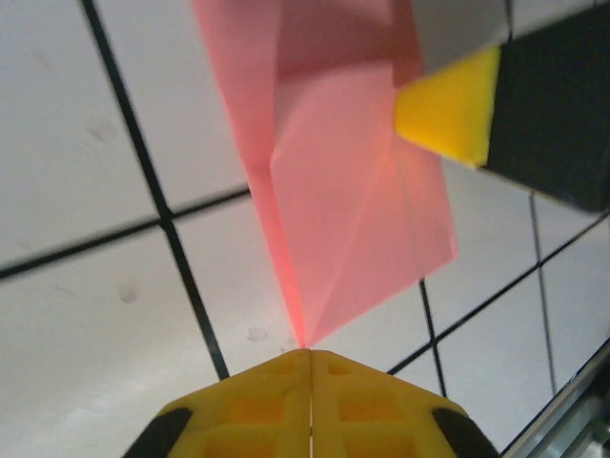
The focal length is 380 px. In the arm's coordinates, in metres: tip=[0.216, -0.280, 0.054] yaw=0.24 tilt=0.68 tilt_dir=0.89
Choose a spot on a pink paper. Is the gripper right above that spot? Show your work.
Pink paper: at (350, 199)
Where the gripper would land: (237, 320)
Offset right in the picture ≈ 0.050 m
Offset up in the picture ≈ 0.042 m
Picture right, in the arm's axes = (cos(yaw), sin(yaw)) = (cos(0.24), sin(0.24)) = (0.971, 0.238)
Picture up, in the arm's axes = (-sin(yaw), cos(yaw)) = (-0.238, 0.971)
Move = offset right × picture right + offset up × picture up = 0.050 × (0.971, 0.238) + 0.042 × (-0.238, 0.971) = (0.039, 0.053) m
Target = tip + move = (0.216, -0.280) + (0.039, 0.053) = (0.255, -0.227) m
Length of the move = √(0.039² + 0.053²) = 0.066 m
Lined up (within 0.02 m)? 0.066 ≥ 0.02, so no
